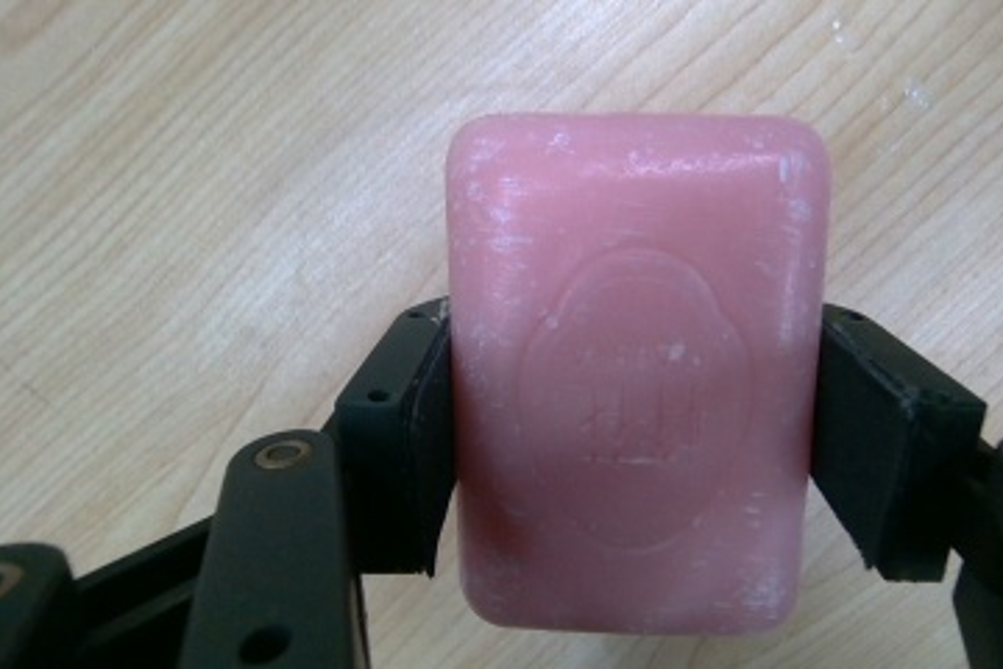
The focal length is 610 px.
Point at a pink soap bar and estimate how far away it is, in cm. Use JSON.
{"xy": [636, 221], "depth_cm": 7.1}
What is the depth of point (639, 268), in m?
0.071
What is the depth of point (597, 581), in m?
0.078
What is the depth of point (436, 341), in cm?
7.9
